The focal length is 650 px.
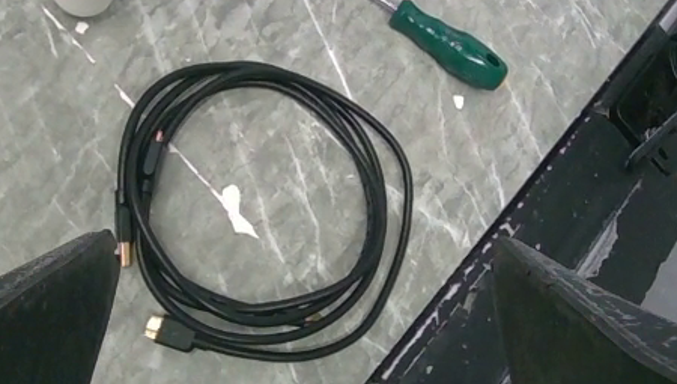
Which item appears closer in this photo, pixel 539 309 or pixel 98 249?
pixel 539 309

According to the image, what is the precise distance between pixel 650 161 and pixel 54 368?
48.0 cm

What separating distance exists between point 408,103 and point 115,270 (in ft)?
0.999

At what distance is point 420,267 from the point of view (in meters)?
0.403

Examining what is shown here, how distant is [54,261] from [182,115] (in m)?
0.242

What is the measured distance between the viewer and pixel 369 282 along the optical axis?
1.219ft

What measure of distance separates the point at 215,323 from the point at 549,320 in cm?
25.6

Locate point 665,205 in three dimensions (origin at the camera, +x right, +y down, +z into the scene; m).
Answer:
(0.247, 0.010, 0.492)

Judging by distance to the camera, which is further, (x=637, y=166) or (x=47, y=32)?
(x=637, y=166)

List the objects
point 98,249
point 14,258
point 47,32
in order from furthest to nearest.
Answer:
1. point 47,32
2. point 14,258
3. point 98,249

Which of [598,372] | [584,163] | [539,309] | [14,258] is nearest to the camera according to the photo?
[598,372]

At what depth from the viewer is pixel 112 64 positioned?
35.8 centimetres

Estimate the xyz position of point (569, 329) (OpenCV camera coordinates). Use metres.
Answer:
(0.036, 0.021, 0.103)

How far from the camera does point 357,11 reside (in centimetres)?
43.1

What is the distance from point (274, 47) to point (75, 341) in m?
0.299

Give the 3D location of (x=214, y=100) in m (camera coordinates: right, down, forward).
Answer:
(-0.072, -0.054, 0.377)

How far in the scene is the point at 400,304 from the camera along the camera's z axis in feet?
1.287

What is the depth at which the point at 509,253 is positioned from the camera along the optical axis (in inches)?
5.45

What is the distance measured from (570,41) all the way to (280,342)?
332 millimetres

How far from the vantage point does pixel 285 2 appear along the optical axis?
411 mm

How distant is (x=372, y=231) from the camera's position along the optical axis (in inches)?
15.05

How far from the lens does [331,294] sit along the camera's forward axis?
35.8cm

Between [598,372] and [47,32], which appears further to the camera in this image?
[47,32]
